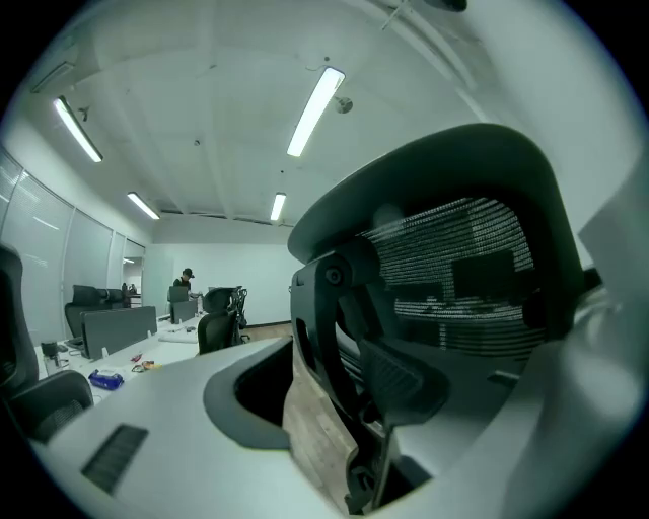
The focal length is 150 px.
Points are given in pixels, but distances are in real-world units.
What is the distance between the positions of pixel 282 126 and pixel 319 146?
0.65 metres

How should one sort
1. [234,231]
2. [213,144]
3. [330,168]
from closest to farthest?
[213,144], [330,168], [234,231]

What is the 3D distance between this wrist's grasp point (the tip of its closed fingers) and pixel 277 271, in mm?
4624

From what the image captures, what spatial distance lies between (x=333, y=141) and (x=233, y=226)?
376.2 cm

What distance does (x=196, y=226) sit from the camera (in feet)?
12.28

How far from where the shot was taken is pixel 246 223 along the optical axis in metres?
4.42

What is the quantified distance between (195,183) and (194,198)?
27.07 inches

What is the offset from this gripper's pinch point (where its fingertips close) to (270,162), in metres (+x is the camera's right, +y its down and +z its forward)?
(-1.007, -1.828, 2.313)

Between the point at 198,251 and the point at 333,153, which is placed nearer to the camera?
the point at 333,153

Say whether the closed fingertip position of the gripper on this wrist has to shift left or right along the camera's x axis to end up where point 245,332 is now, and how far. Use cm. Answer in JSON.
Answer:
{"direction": "left", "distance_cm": 203.2}

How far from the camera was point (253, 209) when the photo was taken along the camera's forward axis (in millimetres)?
4008

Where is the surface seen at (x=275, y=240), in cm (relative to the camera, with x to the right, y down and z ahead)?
(-157.4, -61.2, 467.5)

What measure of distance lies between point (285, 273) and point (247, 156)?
323.9 centimetres

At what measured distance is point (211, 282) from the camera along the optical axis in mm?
3654

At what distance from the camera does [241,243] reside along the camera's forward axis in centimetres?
423.4

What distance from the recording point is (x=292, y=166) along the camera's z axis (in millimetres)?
2559

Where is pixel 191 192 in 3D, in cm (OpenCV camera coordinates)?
(-331.2, -168.6, 288.6)

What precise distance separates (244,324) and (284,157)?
3.30 metres

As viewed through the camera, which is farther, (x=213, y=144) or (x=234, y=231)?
(x=234, y=231)

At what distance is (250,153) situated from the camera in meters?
2.17

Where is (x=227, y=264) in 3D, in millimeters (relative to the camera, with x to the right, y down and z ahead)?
(-2786, 113, 3948)

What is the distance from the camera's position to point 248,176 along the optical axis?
8.969 feet

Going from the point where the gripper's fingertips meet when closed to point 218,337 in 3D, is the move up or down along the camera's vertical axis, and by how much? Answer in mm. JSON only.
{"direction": "down", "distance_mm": 464}

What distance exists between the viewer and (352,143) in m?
2.02

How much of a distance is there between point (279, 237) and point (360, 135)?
12.088ft

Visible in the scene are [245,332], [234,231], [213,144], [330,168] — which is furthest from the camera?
[234,231]

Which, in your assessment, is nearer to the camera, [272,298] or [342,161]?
[342,161]
